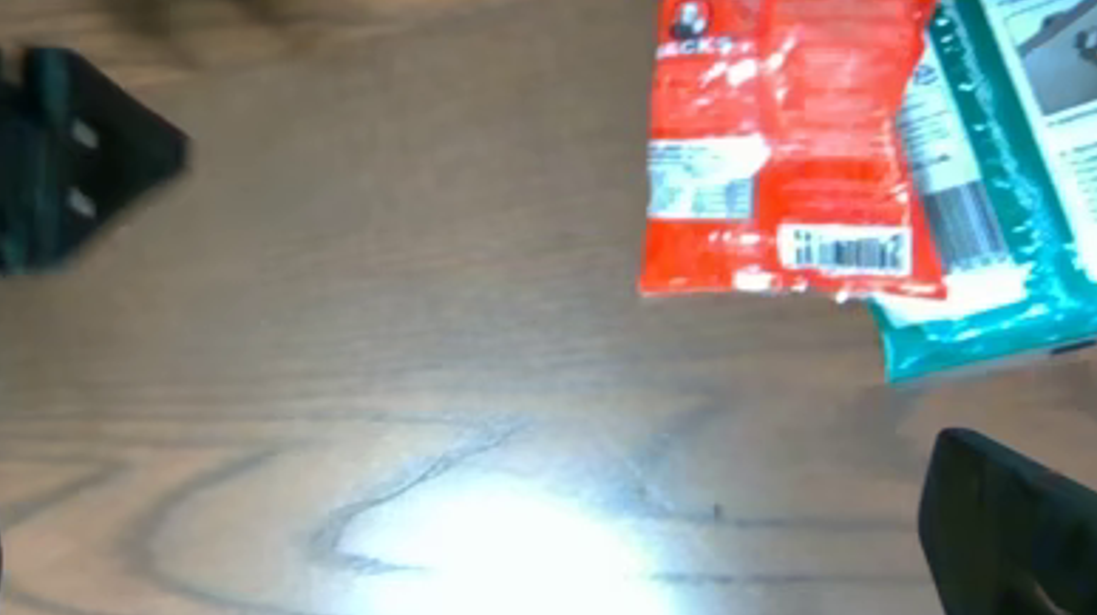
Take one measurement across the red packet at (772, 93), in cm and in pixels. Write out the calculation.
Actual size ≈ 8.8 cm
Edge pixels: (653, 90), (902, 98)
Size in the image = √((902 - 653)² + (98 - 90)²) = 249 px
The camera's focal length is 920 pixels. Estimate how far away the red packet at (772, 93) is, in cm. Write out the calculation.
Distance from the camera = focal length × actual size / size in the image = 920 × 8.8 / 249 = 32.5 cm
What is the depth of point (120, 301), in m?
0.445
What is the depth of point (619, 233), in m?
0.386
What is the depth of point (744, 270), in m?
0.345
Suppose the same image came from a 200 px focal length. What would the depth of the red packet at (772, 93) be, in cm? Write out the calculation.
Distance from the camera = focal length × actual size / size in the image = 200 × 8.8 / 249 = 7.1 cm
